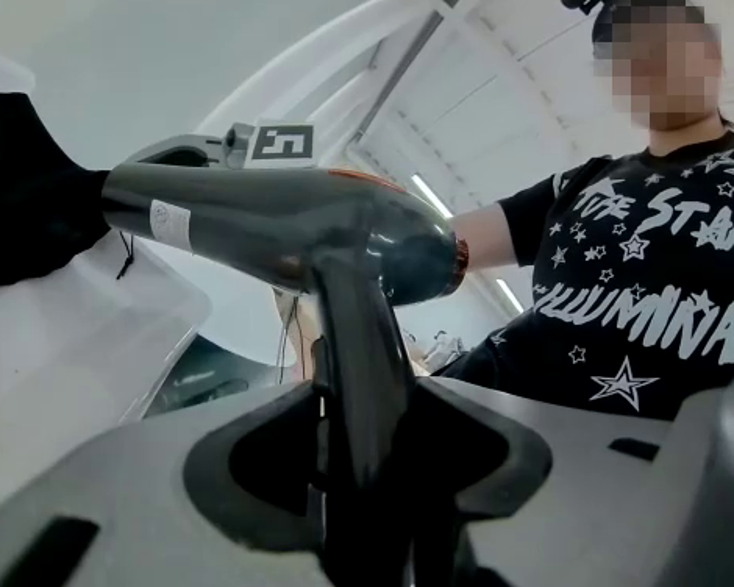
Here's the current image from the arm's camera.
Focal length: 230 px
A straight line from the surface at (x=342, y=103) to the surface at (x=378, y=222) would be 7.8 feet long.
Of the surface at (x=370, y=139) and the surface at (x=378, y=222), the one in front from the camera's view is the surface at (x=378, y=222).
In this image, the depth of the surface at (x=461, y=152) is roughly 8.1 feet.
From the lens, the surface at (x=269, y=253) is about 0.4 feet away.
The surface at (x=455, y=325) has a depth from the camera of 13.5 feet.
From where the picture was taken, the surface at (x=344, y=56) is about 3.0 feet away.
